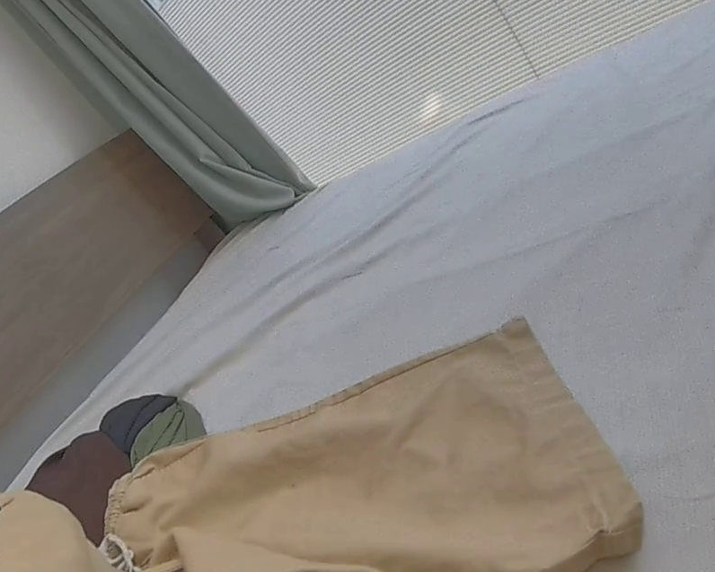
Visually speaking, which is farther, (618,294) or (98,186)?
(98,186)

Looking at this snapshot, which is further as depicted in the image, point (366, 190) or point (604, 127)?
point (366, 190)

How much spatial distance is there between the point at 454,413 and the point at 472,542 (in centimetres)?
12.4

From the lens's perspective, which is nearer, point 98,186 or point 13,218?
point 13,218

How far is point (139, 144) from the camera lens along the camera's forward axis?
131.7cm

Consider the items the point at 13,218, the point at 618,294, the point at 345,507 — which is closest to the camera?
the point at 345,507

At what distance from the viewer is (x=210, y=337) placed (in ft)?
2.572

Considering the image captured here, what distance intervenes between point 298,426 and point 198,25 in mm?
1220

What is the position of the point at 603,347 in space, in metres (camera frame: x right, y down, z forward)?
(0.185, 0.041, 0.346)

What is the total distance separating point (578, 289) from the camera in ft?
1.360

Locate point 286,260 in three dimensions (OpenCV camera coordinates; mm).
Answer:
(-135, -50, 911)

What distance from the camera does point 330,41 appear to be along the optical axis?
3.799 feet

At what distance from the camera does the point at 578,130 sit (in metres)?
0.677

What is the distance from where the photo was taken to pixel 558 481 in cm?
26.2

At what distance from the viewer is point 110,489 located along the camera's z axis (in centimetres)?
44.8

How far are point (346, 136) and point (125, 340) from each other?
0.823 metres

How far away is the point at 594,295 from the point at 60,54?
1.491 metres

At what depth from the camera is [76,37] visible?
1.094 metres

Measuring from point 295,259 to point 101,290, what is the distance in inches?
22.36

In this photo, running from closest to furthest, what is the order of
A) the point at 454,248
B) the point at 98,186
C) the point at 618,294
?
the point at 618,294 → the point at 454,248 → the point at 98,186

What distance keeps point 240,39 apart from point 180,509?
3.981 ft

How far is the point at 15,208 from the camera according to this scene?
3.107ft

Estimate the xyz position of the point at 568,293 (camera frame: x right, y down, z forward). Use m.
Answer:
(0.186, 0.004, 0.417)
